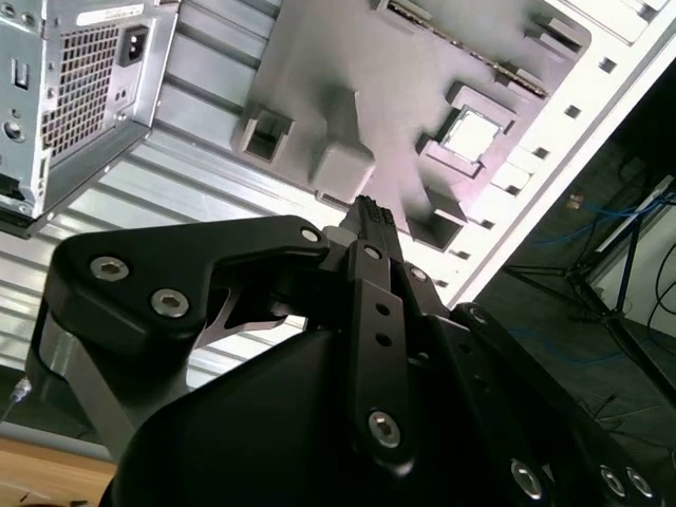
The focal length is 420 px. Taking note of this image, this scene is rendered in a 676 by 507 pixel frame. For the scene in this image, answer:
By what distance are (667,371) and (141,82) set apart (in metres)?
2.01

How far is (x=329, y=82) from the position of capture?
0.33 m

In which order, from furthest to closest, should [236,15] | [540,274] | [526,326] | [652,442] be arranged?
[652,442] > [526,326] > [540,274] > [236,15]

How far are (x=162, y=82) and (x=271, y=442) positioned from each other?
34.2 cm

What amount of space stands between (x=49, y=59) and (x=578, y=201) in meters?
1.47

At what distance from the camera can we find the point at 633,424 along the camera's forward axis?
2013mm

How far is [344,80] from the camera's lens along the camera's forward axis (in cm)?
32.7

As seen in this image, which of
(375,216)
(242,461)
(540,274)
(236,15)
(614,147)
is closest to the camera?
(242,461)

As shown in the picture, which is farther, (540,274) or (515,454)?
(540,274)

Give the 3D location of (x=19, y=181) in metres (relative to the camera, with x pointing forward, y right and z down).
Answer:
(0.194, -0.149, -0.033)

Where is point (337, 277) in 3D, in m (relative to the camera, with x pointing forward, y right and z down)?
(0.115, 0.000, 0.007)

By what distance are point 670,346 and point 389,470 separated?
1.94 meters

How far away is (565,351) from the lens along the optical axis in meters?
1.71

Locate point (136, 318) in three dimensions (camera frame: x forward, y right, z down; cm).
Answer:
(6.9, -3.3, 1.1)

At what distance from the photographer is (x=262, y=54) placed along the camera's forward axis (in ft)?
1.05

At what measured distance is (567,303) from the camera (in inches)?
61.53

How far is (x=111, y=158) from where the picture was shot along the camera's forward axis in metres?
0.28

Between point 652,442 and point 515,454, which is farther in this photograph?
point 652,442

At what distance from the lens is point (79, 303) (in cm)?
7.0

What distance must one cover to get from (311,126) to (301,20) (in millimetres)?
78

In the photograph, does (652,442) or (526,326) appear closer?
(526,326)

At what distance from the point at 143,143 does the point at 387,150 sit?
0.21 m

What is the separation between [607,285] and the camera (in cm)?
133.7
